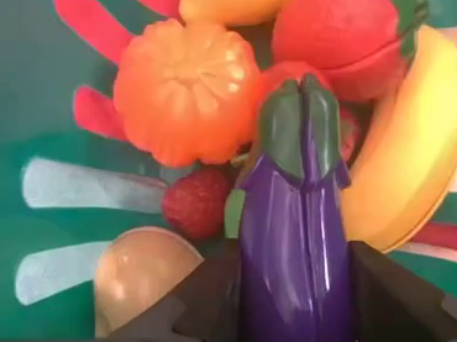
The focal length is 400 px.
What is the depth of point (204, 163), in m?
0.152
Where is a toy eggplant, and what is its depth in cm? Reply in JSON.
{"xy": [295, 319], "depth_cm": 8.9}
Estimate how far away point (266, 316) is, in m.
0.090
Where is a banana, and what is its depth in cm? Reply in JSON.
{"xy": [405, 167], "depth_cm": 13.4}
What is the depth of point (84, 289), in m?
0.128
